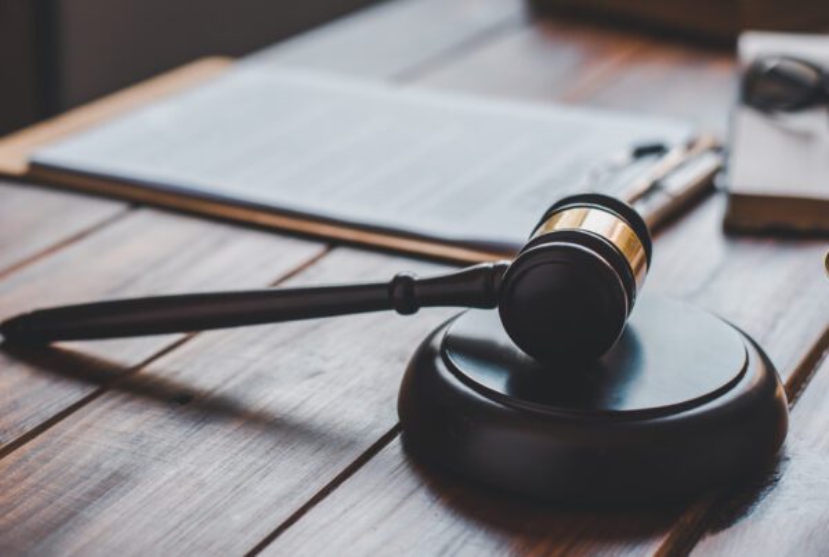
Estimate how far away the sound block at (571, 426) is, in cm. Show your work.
Edges: (399, 419), (784, 387)
Real span ~ 9.2 cm
Span in the image = sqrt((784 - 399)**2 + (419 - 387)**2) = 386 px
Focal length ~ 1970 px
Distance from the camera = focal length * real span / span in the image = 1970 * 9.2 / 386 = 47.0 cm
